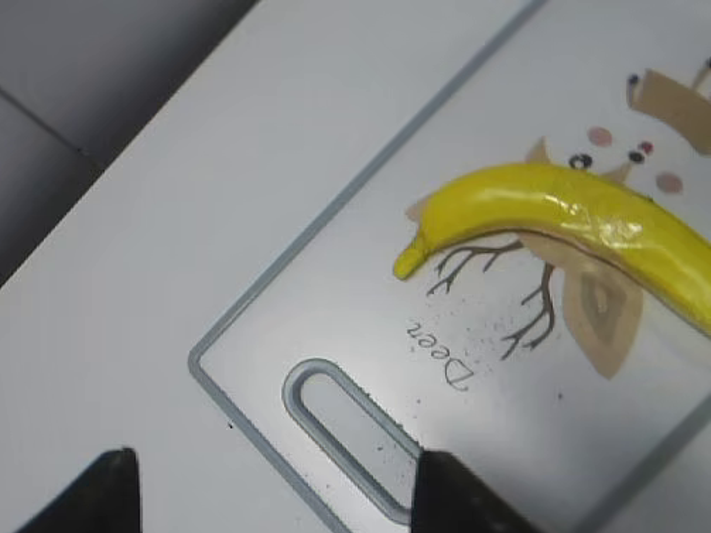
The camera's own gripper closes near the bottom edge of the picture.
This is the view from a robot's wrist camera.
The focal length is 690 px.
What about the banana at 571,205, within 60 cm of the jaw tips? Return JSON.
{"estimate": true}

